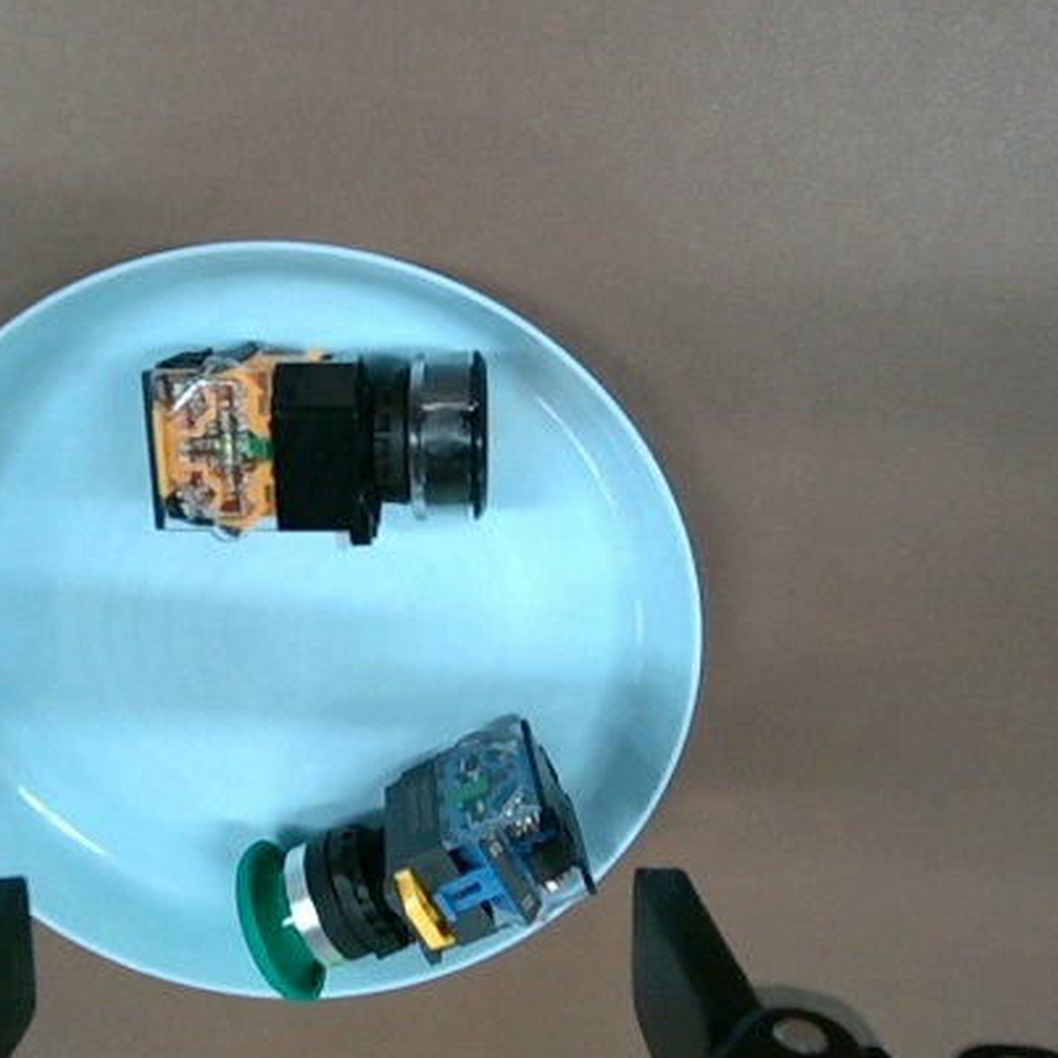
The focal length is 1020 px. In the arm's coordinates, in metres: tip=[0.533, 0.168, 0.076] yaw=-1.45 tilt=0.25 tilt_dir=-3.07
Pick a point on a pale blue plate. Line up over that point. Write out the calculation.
Pale blue plate: at (53, 654)
Spot straight below the gripper: (363, 649)
Gap right in the image ≈ -0.075 m
Gap up in the image ≈ 0.000 m
Image right, in the arm's axes = (cos(yaw), sin(yaw)) = (cos(-1.45), sin(-1.45)) = (0.121, -0.993)
Image up, in the arm's axes = (-sin(yaw), cos(yaw)) = (0.993, 0.121)
Move = gap right * image right + gap up * image up = -0.075 * (0.121, -0.993) + 0.000 * (0.993, 0.121) = (-0.009, 0.074) m
Target = tip + move = (0.533, 0.168) + (-0.009, 0.074) = (0.524, 0.242) m
Distance to move = sqrt((-0.009)^2 + 0.074^2) = 0.075 m
Lined up to begin with (within 0.02 m)? 0.075 >= 0.02, so no
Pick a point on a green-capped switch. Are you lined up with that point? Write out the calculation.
Green-capped switch: at (409, 880)
Spot straight below the gripper: (363, 649)
Gap right in the image ≈ 0.011 m
Gap up in the image ≈ -0.038 m
Image right, in the arm's axes = (cos(yaw), sin(yaw)) = (cos(-1.45), sin(-1.45)) = (0.121, -0.993)
Image up, in the arm's axes = (-sin(yaw), cos(yaw)) = (0.993, 0.121)
Move = gap right * image right + gap up * image up = 0.011 * (0.121, -0.993) + (-0.038) * (0.993, 0.121) = (-0.036, -0.016) m
Target = tip + move = (0.533, 0.168) + (-0.036, -0.016) = (0.497, 0.152) m
Distance to move = sqrt((-0.036)^2 + (-0.016)^2) = 0.039 m
Lined up (within 0.02 m)? 0.039 >= 0.02, so no
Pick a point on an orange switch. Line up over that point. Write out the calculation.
Orange switch: at (303, 448)
Spot straight below the gripper: (363, 649)
Gap right in the image ≈ -0.009 m
Gap up in the image ≈ 0.058 m
Image right, in the arm's axes = (cos(yaw), sin(yaw)) = (cos(-1.45), sin(-1.45)) = (0.121, -0.993)
Image up, in the arm's axes = (-sin(yaw), cos(yaw)) = (0.993, 0.121)
Move = gap right * image right + gap up * image up = -0.009 * (0.121, -0.993) + 0.058 * (0.993, 0.121) = (0.057, 0.016) m
Target = tip + move = (0.533, 0.168) + (0.057, 0.016) = (0.590, 0.184) m
Distance to move = sqrt(0.057^2 + 0.016^2) = 0.059 m
Lined up to begin with (within 0.02 m)? 0.059 >= 0.02, so no
